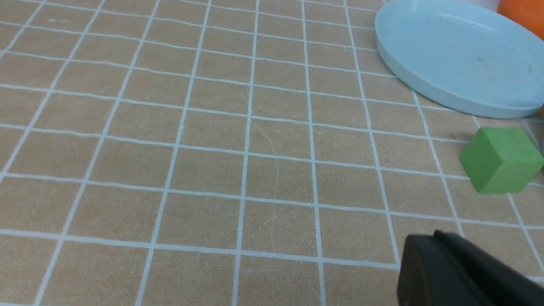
distance camera the point at [66, 171]
Report lengths in inches. Answer in JSON.
=> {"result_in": 10.3}
Which has the larger depth value, the point at [401, 241] or the point at [480, 0]? Answer in JSON.
=> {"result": "point at [480, 0]"}
Find the distance between the point at [161, 234] and the camera. Report lengths in inches. Answer in JSON.
=> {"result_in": 9.5}
Distance from the point at [534, 23] to the point at [480, 0] (inches)? Answer in JSON.
=> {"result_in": 3.7}
how far apart the point at [282, 35] and the point at [401, 241]
Report lengths in inches. Answer in JSON.
=> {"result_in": 9.5}
Looking at this photo, would you say the point at [282, 35] is nearer to the camera than the point at [243, 295]? Answer in JSON.
=> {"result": false}
Range to the point at [534, 23] (inches)? Answer in JSON.
=> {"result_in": 18.2}
